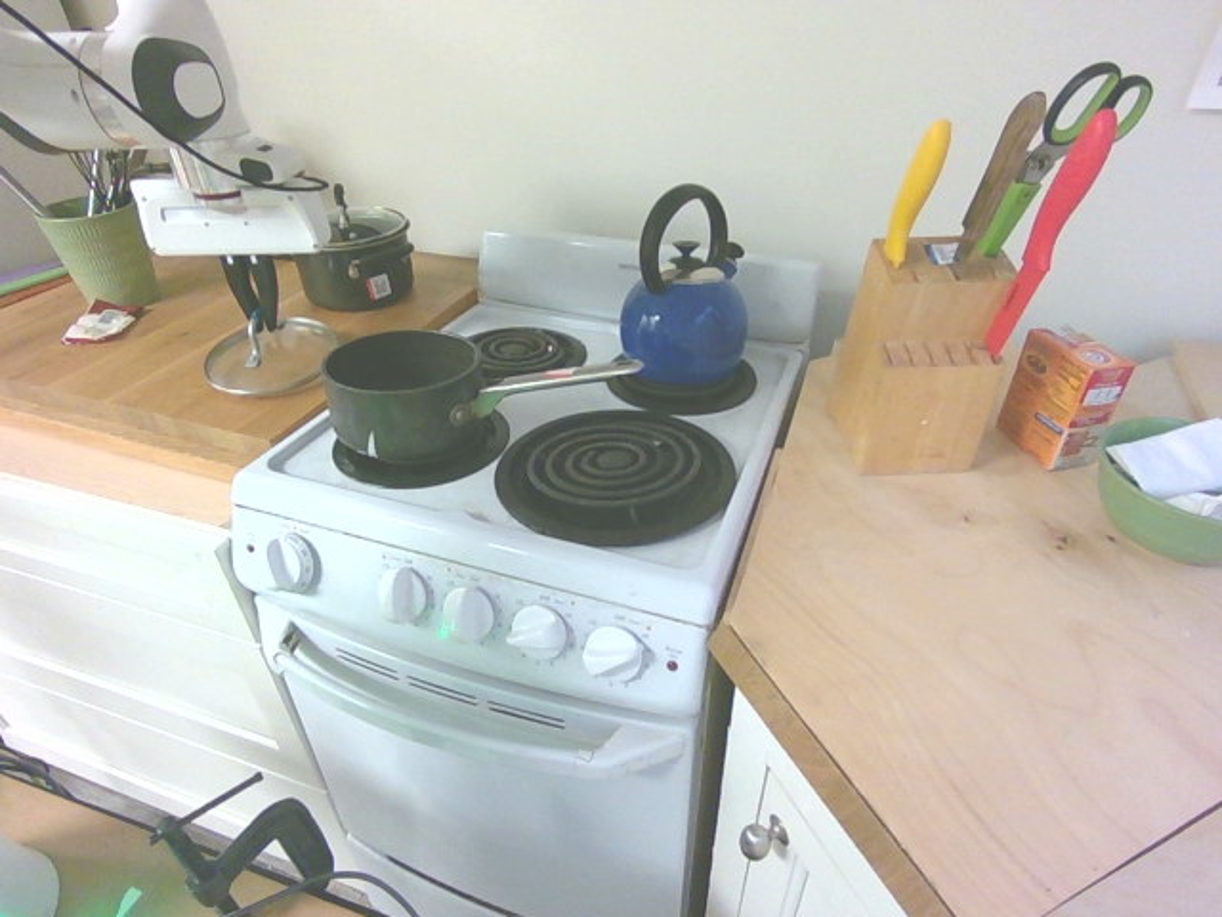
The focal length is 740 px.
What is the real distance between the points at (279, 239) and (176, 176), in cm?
10.9
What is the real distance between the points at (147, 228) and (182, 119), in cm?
20.5
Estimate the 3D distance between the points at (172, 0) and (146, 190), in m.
0.20
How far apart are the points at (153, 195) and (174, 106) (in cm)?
18.2
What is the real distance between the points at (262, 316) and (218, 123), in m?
0.21
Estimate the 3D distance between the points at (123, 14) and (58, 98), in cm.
9.5
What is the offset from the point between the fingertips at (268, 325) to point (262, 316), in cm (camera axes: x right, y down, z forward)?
0.2, -0.8, -1.9
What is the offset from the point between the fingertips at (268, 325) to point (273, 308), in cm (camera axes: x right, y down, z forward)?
1.3, -1.8, -1.3
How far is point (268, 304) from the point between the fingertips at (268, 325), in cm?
3.6
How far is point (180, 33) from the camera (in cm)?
66.9
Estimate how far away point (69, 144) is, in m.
0.67
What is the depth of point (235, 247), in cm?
81.3
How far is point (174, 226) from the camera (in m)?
0.80
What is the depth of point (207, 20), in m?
0.70
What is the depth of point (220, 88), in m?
0.70
